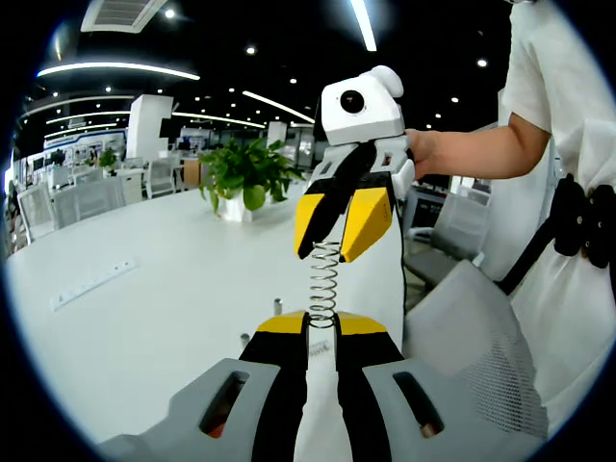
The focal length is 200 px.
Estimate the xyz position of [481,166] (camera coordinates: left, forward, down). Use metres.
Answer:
(-0.237, 0.214, -0.085)

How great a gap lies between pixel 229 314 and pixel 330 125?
0.321 meters

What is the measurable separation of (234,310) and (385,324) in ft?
0.888

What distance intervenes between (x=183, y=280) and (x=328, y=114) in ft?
1.332

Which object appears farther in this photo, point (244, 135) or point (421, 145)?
point (244, 135)

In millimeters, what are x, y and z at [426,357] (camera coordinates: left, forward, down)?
(-169, 232, 202)

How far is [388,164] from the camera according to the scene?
0.512ft

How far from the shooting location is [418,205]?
2519mm

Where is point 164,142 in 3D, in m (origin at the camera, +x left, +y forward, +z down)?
(4.031, 3.940, -2.192)

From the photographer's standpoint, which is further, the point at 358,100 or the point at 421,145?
the point at 421,145

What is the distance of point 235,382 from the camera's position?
0.170 feet

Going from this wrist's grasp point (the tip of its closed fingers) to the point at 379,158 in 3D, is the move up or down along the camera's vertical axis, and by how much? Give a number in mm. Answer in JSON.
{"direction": "up", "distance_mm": 114}

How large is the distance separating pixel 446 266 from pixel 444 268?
0.056m

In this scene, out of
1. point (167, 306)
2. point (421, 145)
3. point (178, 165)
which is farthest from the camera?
point (178, 165)

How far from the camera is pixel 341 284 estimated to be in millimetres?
436

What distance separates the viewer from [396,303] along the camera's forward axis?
0.387 m

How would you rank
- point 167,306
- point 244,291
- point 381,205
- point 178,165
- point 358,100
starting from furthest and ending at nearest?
point 178,165, point 244,291, point 167,306, point 358,100, point 381,205

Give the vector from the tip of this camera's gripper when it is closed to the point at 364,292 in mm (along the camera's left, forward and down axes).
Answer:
(-99, 302, 84)

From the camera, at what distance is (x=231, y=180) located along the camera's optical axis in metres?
0.585

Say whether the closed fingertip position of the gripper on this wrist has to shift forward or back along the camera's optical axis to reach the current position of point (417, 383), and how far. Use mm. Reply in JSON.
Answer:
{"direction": "back", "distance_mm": 69}

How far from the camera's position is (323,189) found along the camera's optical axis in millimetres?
151

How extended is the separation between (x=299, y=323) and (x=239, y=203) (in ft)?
2.079

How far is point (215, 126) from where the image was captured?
526.7 centimetres

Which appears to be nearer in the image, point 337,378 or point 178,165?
point 337,378

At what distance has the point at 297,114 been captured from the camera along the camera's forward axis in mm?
5486

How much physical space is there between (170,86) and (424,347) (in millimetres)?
6292

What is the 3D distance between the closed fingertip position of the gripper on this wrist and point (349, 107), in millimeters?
178
